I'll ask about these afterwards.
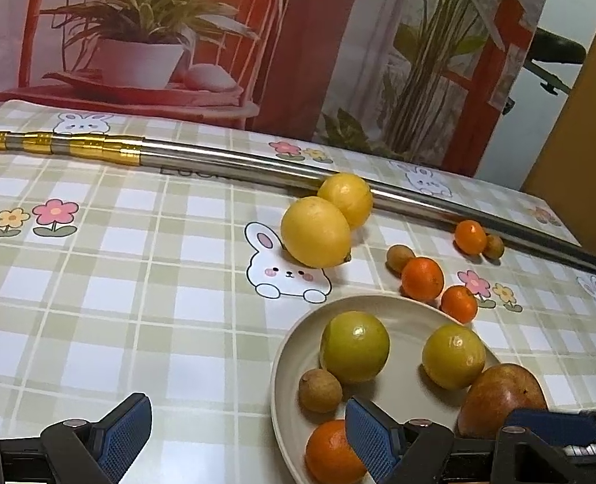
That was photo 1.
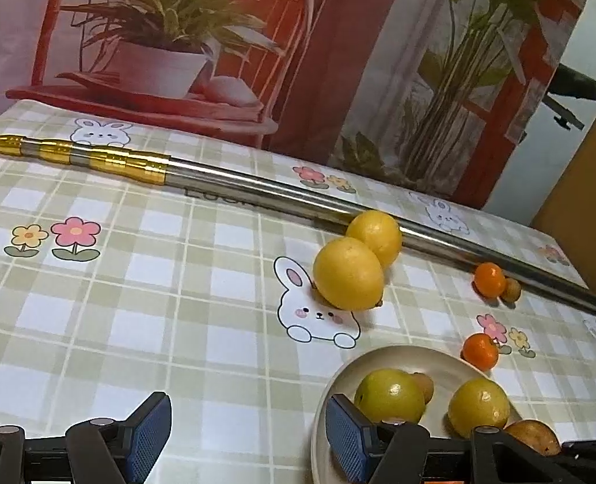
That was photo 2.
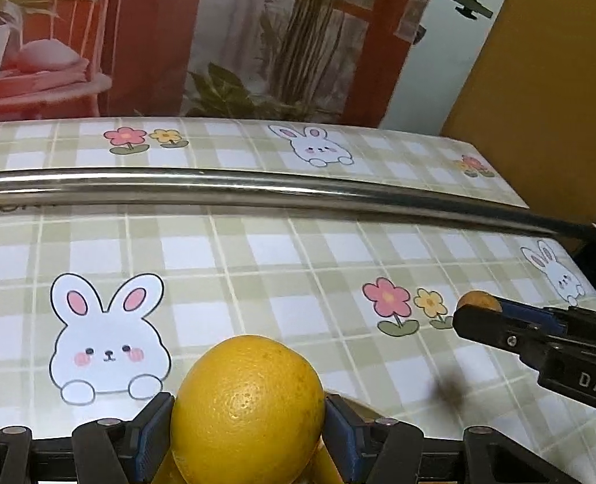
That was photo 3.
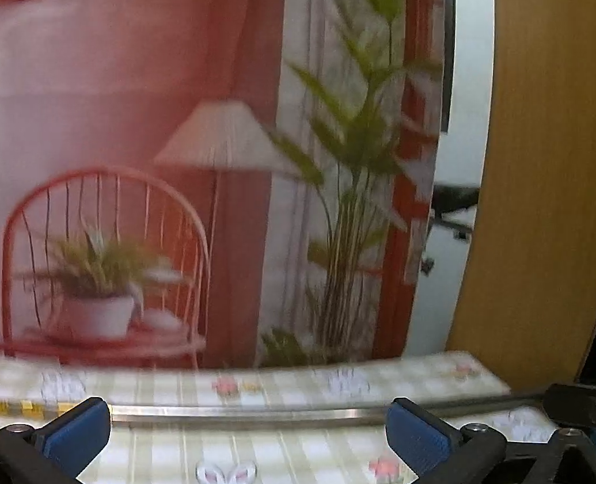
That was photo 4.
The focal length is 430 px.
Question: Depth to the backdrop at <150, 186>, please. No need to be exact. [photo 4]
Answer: Approximately 0.76 m.

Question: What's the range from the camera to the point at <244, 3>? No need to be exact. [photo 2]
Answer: Maybe 0.59 m.

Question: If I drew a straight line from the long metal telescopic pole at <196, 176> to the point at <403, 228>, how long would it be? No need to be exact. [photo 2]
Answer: That's roughly 0.22 m.

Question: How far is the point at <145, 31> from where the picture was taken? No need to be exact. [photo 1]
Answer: Roughly 0.61 m from the viewpoint.

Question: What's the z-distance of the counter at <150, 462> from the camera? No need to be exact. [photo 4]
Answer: Its depth is about 0.45 m.

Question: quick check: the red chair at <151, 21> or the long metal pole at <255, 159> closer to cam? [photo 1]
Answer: The long metal pole is nearer.

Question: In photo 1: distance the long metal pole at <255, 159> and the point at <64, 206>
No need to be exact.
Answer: Approximately 0.20 m.

